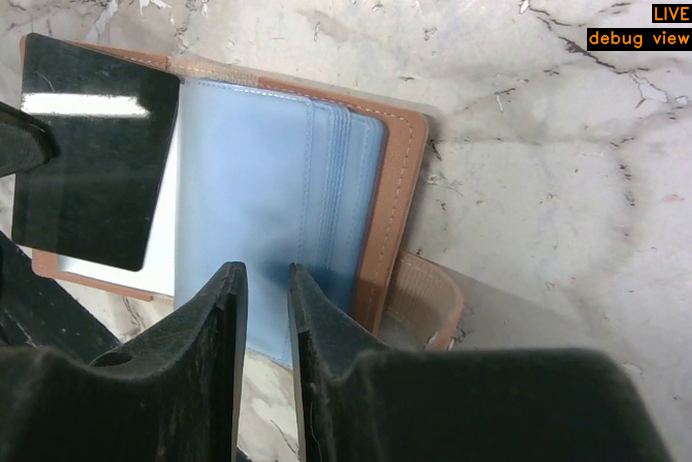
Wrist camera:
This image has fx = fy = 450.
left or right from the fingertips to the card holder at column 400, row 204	right
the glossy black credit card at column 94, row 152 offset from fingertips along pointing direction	2 in
